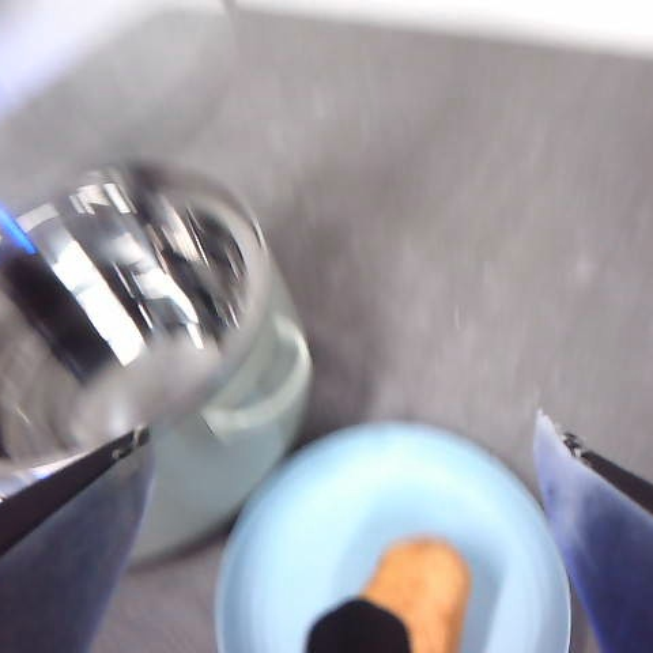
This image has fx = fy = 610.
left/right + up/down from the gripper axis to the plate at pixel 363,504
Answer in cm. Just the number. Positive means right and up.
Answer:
(+1.1, -18.3)
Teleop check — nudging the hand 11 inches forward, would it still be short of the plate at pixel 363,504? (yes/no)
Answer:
no
